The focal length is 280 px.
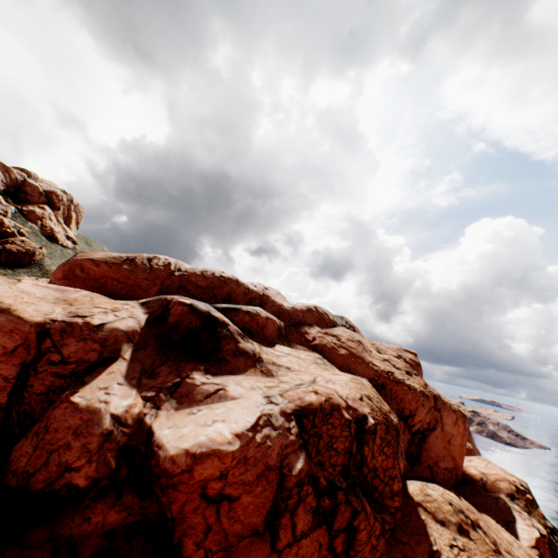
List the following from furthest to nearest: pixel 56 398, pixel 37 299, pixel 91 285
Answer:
1. pixel 91 285
2. pixel 37 299
3. pixel 56 398

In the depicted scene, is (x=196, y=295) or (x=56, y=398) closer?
(x=56, y=398)

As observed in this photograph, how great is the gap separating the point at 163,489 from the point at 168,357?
888 cm

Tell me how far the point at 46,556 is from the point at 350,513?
40.8 feet

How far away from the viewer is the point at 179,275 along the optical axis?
28703mm

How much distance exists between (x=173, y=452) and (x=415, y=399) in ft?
82.3

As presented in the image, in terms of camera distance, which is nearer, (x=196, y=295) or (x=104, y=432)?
(x=104, y=432)

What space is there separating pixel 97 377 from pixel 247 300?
16.0 m

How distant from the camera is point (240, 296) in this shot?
2927 centimetres

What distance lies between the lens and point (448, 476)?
30.7 metres

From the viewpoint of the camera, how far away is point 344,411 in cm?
1664

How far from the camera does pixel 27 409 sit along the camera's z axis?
15102 millimetres

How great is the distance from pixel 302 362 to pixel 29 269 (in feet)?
185

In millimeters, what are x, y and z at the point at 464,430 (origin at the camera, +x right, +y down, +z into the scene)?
(22225, 18146, 33469)

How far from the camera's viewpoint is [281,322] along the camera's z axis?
30.2 meters

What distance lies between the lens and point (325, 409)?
54.3 feet

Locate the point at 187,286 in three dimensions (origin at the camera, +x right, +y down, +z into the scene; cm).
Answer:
(-912, 74, 2792)

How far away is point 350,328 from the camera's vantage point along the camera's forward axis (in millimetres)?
37250

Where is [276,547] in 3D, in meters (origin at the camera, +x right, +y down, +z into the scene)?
(-0.09, 11.70, 12.14)

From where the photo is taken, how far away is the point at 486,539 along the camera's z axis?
18.5 metres

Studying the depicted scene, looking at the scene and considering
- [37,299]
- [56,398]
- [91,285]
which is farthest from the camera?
[91,285]

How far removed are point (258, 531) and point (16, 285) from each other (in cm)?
2088

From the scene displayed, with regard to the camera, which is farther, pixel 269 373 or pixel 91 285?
pixel 91 285
